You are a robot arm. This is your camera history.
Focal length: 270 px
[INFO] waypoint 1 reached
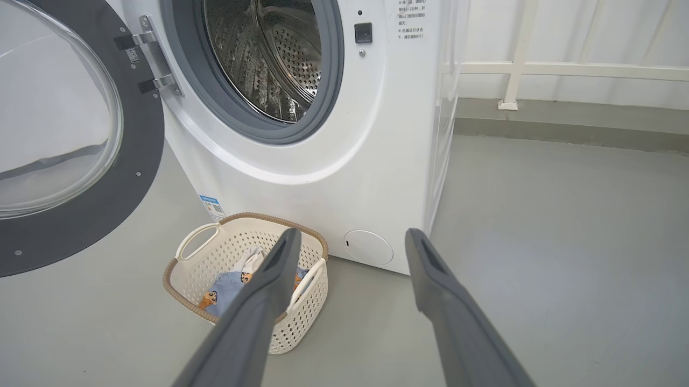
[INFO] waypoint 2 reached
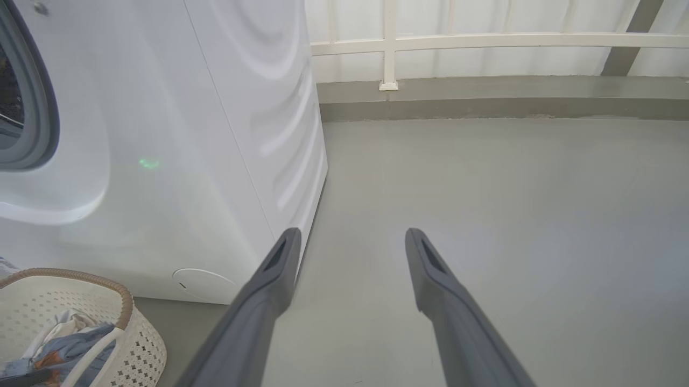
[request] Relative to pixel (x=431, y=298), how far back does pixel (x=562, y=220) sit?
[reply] roughly 44.7 centimeters
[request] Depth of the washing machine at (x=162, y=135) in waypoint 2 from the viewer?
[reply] roughly 22.1 centimeters
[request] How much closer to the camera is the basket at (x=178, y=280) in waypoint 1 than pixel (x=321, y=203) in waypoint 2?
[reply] 16.1 centimeters
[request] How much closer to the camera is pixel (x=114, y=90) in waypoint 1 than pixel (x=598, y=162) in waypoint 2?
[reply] 24.0 centimeters
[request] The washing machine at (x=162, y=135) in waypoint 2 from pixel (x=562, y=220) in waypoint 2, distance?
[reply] roughly 67.5 centimeters
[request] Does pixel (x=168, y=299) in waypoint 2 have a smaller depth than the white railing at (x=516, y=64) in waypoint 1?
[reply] yes
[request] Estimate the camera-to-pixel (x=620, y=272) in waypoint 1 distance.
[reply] roughly 49.9 centimeters
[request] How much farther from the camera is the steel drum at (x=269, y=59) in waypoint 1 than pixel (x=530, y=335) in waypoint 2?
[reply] 31.3 centimeters
